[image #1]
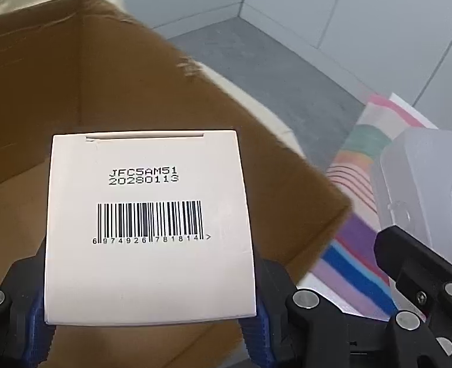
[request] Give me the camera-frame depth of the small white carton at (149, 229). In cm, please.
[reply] 8.3 cm
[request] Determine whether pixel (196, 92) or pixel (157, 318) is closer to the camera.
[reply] pixel (157, 318)
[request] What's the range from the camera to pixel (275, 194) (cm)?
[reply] 26.0 cm
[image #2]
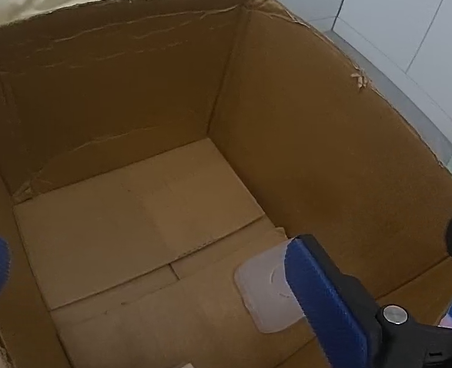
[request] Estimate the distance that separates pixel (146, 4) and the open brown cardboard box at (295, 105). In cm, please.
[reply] 16.3 cm
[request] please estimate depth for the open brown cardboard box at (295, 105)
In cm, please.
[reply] 33.0 cm
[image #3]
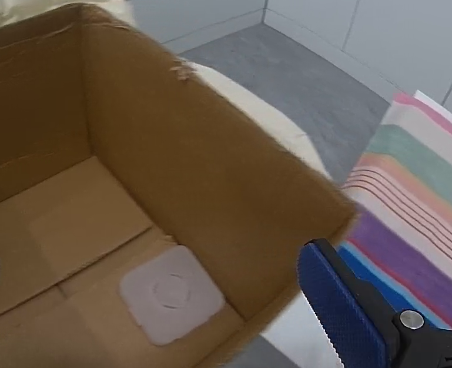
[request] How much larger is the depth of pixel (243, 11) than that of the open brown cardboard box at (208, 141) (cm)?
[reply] 118.3 cm
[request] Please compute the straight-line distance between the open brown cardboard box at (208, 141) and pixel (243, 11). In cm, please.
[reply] 138.3 cm
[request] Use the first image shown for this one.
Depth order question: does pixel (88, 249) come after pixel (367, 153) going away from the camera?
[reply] no
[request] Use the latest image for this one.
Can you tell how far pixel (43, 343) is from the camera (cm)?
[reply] 29.7 cm
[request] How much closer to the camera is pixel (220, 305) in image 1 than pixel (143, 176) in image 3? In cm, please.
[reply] 29.3 cm
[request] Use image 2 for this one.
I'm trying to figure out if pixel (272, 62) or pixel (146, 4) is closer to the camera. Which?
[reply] pixel (146, 4)
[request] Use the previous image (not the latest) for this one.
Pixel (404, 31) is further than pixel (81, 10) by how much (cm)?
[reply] 105.1 cm
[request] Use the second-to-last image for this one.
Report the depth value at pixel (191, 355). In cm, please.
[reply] 32.0 cm
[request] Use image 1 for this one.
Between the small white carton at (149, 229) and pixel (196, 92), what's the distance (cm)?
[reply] 19.7 cm
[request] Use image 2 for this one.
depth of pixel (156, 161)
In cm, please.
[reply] 43.2 cm
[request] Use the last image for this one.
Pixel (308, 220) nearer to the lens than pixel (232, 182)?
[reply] yes
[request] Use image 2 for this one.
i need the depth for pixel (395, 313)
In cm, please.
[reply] 7.6 cm
